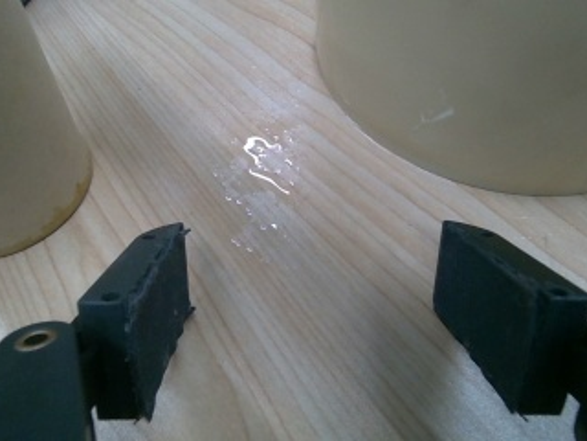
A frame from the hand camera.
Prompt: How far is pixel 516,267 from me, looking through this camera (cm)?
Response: about 7 centimeters

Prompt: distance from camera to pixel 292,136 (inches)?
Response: about 5 inches

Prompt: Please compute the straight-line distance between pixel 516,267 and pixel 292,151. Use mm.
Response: about 78 millimeters

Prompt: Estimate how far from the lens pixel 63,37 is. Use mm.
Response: about 159 millimeters

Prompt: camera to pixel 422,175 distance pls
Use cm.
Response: about 13 centimeters

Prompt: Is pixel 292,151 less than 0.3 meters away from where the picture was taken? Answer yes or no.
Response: yes

